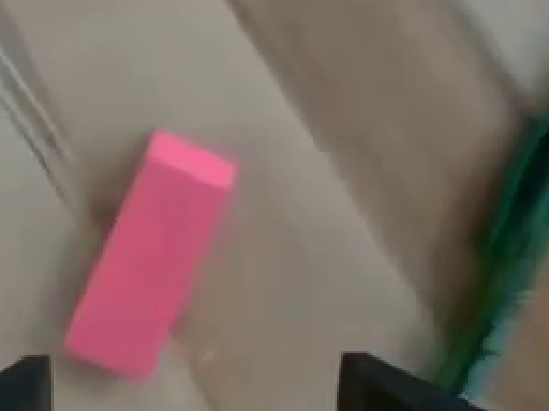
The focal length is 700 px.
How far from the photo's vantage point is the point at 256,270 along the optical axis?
0.154m

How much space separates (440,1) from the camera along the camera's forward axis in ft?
0.526

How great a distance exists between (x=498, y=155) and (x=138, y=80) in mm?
80

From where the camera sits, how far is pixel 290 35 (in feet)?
0.503

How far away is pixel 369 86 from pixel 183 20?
0.139ft

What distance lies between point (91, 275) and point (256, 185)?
0.041 metres

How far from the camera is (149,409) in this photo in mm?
150

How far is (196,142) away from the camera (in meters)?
0.150

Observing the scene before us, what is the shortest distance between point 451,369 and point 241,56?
0.084 metres

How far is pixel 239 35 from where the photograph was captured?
151mm

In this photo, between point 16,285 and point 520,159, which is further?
point 520,159

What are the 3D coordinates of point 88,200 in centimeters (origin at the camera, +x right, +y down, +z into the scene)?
(-4.0, -0.1, 14.5)

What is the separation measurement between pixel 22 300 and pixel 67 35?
57 mm

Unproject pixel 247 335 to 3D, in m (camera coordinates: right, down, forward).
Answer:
(-0.006, 0.029, 0.154)

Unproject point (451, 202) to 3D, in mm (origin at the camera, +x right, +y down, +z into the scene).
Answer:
(38, 0, 163)

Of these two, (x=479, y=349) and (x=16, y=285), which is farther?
(x=479, y=349)

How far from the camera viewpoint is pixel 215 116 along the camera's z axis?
151 millimetres

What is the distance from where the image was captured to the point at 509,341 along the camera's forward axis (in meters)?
0.168

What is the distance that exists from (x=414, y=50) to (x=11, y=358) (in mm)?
110

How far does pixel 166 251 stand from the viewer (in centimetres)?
14.7
